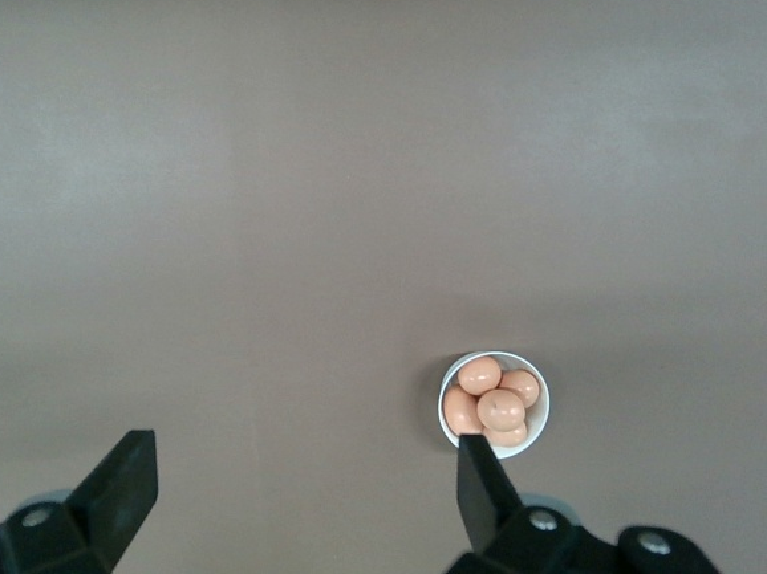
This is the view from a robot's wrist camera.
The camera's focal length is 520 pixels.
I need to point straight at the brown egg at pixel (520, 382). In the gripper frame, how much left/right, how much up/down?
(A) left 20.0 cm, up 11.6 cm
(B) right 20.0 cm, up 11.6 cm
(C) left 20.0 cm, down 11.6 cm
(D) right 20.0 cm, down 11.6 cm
D
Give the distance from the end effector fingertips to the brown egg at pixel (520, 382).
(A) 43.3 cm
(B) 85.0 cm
A
